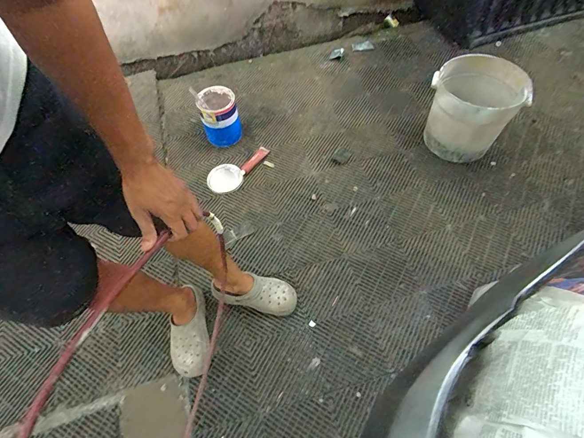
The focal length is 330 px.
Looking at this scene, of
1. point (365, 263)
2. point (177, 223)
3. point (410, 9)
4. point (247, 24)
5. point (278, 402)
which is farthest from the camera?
point (247, 24)

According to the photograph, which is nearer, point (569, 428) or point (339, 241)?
point (569, 428)

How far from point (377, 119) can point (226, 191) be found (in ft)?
2.94

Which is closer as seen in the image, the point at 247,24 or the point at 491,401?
the point at 491,401

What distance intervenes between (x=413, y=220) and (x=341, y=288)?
1.404 ft

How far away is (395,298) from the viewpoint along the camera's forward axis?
112.4cm

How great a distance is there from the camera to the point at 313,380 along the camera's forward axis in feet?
3.29

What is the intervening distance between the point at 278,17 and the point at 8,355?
7.023ft

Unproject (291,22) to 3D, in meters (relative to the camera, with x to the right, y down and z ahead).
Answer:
(-0.001, -1.239, 2.078)

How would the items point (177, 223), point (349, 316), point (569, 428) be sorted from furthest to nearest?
point (349, 316)
point (177, 223)
point (569, 428)

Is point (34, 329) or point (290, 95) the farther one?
point (290, 95)

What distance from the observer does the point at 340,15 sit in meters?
2.28

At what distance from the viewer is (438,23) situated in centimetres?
159.0

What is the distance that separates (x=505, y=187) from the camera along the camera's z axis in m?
1.34

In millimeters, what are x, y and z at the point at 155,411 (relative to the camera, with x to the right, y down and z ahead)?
(-416, 588, 1006)

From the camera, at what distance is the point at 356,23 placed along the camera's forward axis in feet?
7.12

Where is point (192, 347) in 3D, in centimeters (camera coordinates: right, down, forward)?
(-30.6, 39.7, 101.4)

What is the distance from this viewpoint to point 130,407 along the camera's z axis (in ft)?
3.31

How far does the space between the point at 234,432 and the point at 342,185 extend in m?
0.97

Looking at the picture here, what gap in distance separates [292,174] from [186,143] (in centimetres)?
64.8

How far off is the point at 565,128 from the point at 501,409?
3.645 ft

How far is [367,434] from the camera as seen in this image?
0.92 meters

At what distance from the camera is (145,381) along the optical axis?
1.03m
